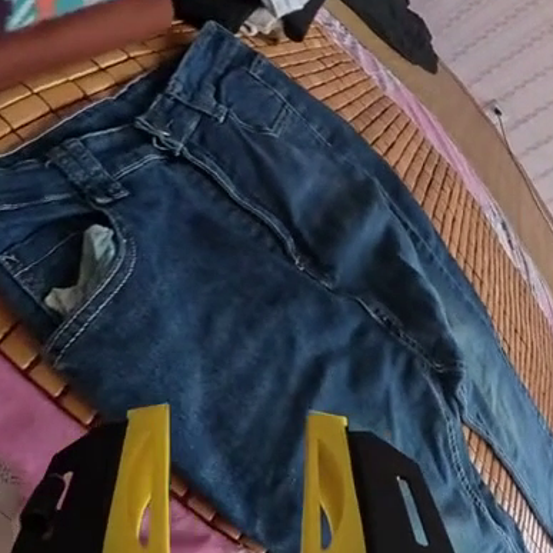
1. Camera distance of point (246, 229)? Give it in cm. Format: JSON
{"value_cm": 33.7}
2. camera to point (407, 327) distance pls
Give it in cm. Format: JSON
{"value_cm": 38.0}
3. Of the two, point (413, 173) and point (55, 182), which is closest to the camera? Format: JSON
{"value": "point (55, 182)"}
